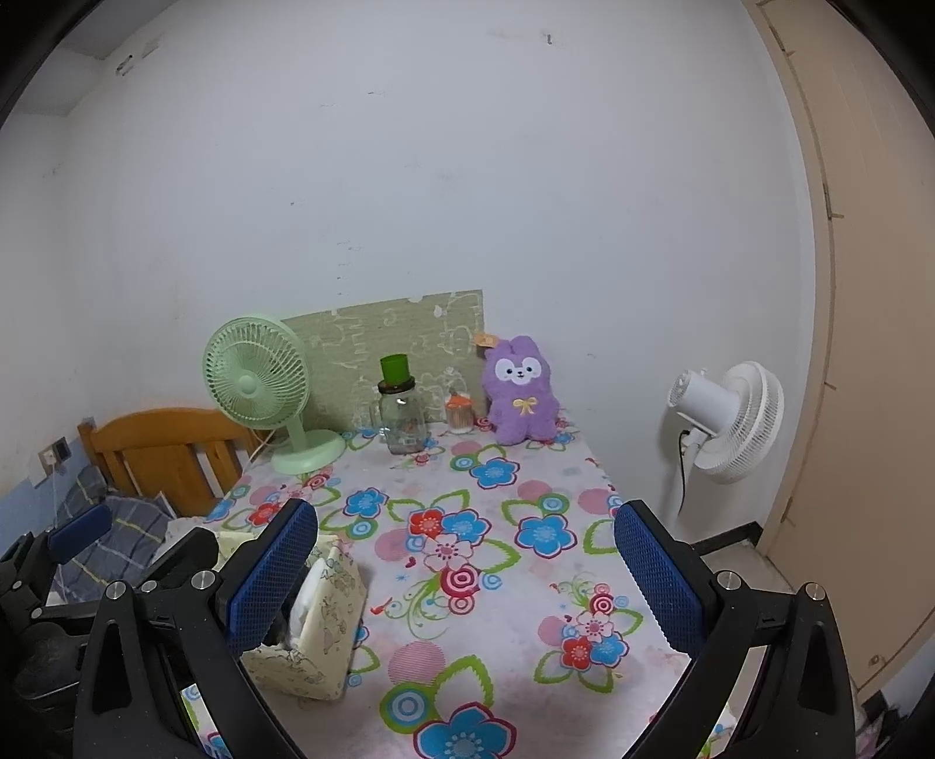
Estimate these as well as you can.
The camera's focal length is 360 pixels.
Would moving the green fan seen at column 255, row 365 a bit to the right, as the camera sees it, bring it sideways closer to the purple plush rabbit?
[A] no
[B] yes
B
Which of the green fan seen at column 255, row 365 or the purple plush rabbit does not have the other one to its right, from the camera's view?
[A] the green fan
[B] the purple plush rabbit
B
